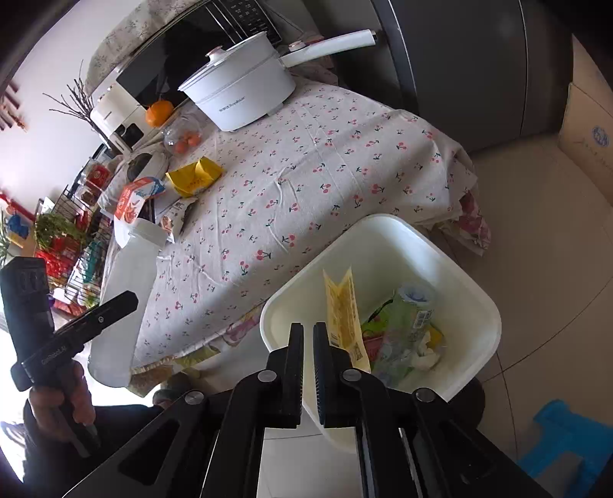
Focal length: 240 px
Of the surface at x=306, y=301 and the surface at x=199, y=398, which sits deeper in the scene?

the surface at x=306, y=301

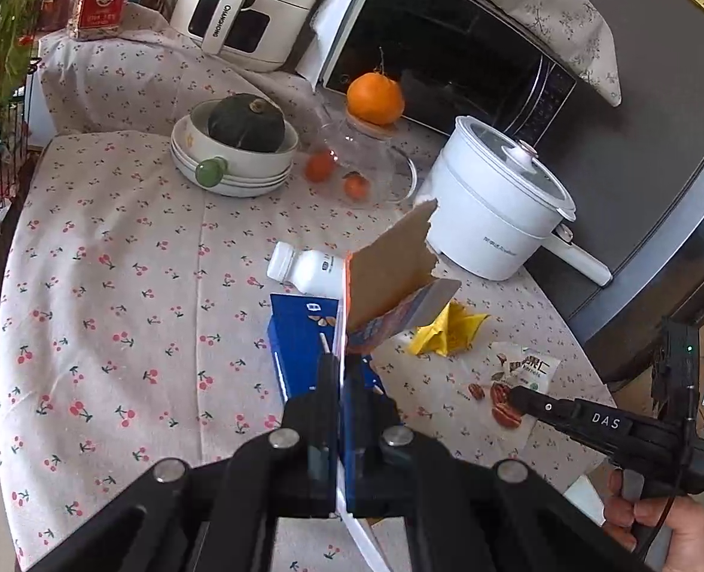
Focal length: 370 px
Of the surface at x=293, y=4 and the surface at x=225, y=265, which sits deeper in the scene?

the surface at x=293, y=4

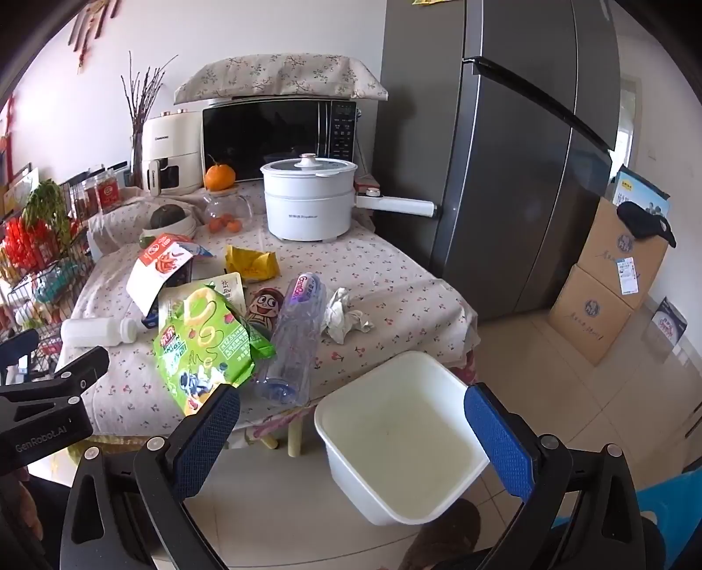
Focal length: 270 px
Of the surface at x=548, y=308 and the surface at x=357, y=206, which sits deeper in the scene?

the surface at x=548, y=308

